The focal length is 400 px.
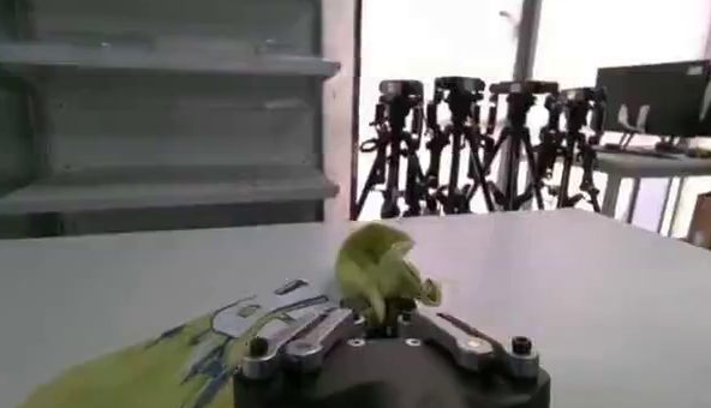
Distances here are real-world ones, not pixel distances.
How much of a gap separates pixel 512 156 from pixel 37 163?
1.67m

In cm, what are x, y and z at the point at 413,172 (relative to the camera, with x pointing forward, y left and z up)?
(129.6, -19.0, 10.3)

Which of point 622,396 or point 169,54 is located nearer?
point 622,396

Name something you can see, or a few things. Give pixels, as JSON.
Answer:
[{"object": "T-shirt", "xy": [375, 269]}]

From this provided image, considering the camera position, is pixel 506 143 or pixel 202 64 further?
pixel 506 143

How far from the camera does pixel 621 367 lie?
1.088 feet

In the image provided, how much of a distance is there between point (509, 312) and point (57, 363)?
0.41 m

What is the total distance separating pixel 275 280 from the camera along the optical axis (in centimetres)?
46.5

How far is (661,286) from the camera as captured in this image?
0.48 meters

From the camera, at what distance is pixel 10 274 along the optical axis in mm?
457

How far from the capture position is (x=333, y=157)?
1590 millimetres

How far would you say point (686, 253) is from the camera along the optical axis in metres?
0.59

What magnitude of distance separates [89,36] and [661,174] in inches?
84.95

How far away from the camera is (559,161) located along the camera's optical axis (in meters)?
1.66

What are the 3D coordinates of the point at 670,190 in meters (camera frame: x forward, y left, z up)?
(2.671, -2.139, 0.093)

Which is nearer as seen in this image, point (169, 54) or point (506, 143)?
point (169, 54)

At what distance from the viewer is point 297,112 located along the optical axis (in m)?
1.48

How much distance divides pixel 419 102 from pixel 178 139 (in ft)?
2.75
